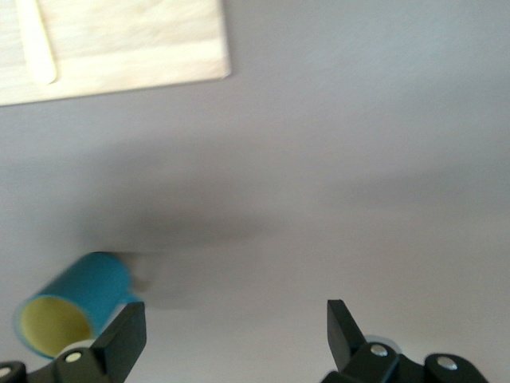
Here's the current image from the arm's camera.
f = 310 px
Relative to the gripper, the cup near column 75, row 319 is on the left.
Counting only the direction the gripper points, the cup near column 75, row 319 is ahead of the jaw tips by 17.8 cm.
Seen from the hand camera, aiming at the cup near column 75, row 319 calls for a shift down.
